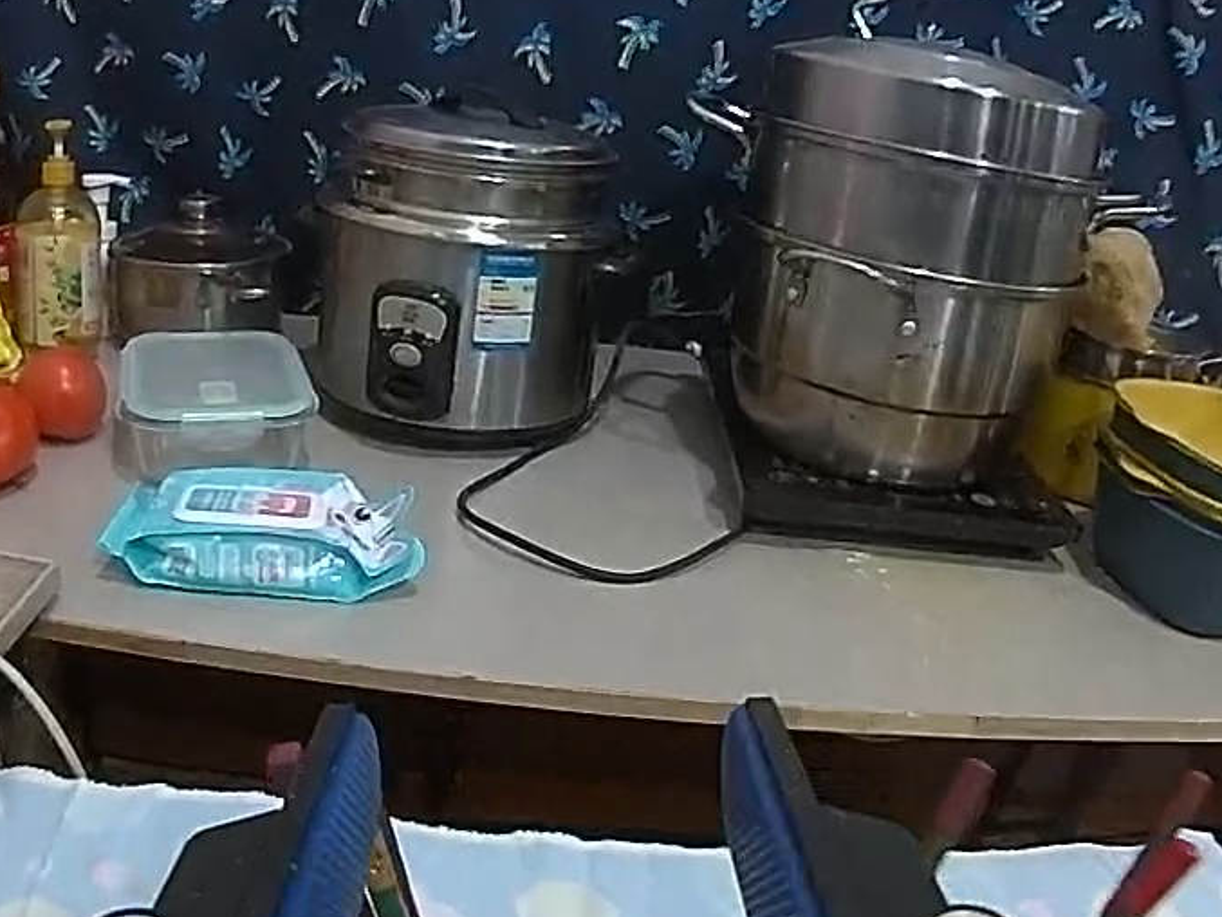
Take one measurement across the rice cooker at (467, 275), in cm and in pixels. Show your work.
Physical size ≈ 21.9 cm
Edge pixels: (326, 269), (594, 282)
Size in pixels = sqrt((594 - 326)^2 + (282 - 269)^2) = 268 px
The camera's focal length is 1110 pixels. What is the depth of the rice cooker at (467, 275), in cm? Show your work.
Distance from the camera = focal length * physical size / size in pixels = 1110 * 21.9 / 268 = 90.7 cm
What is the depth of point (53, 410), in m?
0.823
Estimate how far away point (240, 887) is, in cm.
8.7
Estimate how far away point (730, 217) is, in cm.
113.6
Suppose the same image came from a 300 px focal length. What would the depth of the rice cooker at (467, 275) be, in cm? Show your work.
Distance from the camera = focal length * physical size / size in pixels = 300 * 21.9 / 268 = 24.5 cm
